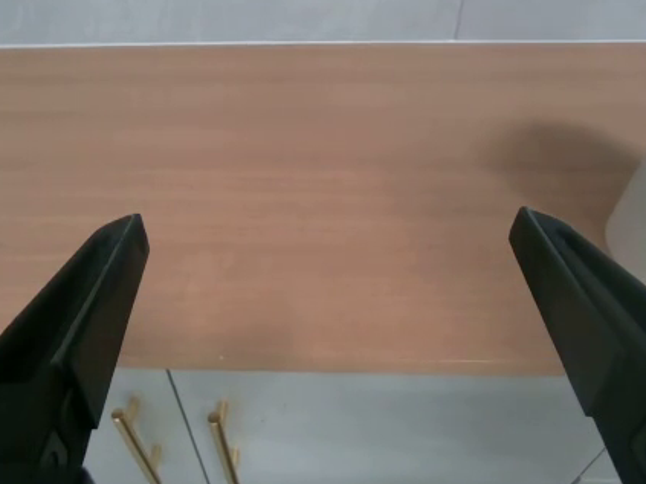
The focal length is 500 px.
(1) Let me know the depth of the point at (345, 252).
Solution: Estimated at 45.1 centimeters.
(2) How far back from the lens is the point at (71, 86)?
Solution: It's roughly 68.0 centimeters from the lens.
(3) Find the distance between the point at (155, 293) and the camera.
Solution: The point at (155, 293) sits about 40.9 centimeters away.
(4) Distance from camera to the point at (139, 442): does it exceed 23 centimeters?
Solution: yes
